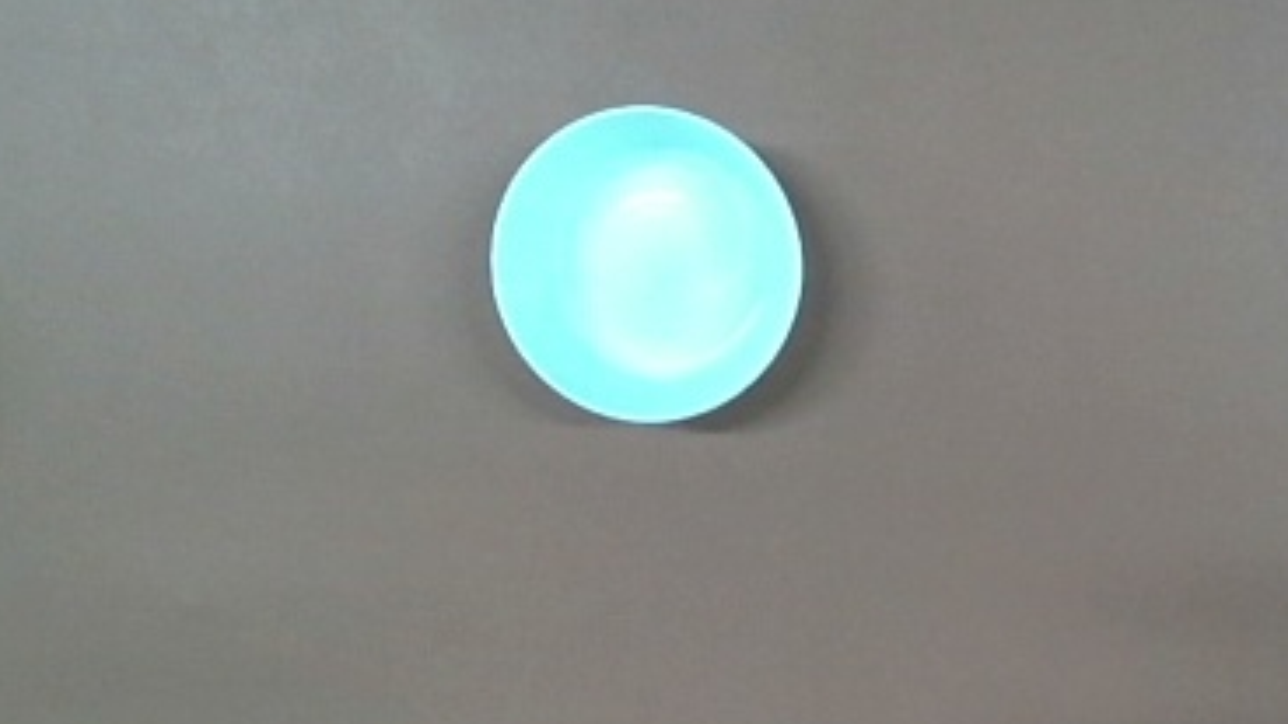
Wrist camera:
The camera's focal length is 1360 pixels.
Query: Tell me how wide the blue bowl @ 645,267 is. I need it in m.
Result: 0.121 meters
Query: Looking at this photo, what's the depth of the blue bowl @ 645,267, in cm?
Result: 55.7 centimeters
